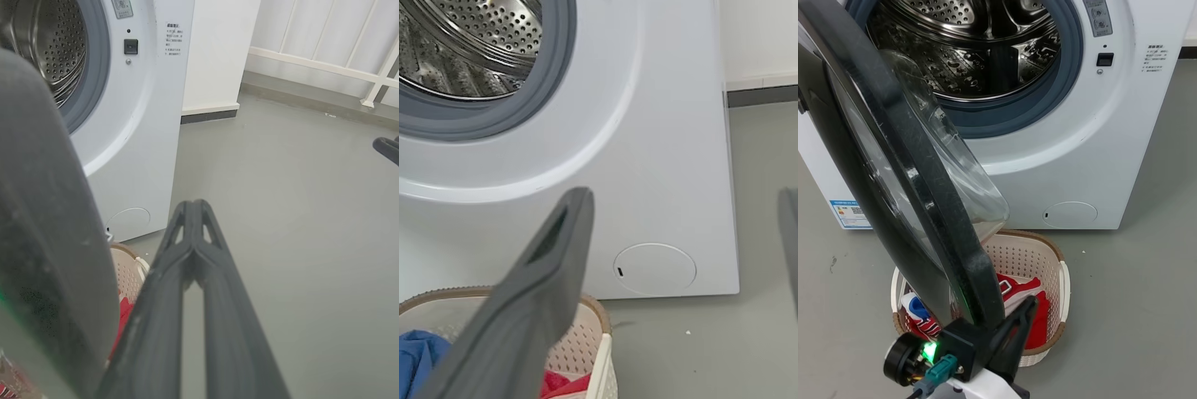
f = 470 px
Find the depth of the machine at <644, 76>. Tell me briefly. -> The camera sees the machine at <644, 76> at a depth of 45.8 centimeters.
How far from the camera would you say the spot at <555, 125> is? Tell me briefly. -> From the viewpoint of this photo, the spot at <555, 125> is 54.0 centimeters away.
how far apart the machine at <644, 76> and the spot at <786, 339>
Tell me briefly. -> Taking depth into account, the machine at <644, 76> and the spot at <786, 339> are 40.4 centimeters apart.
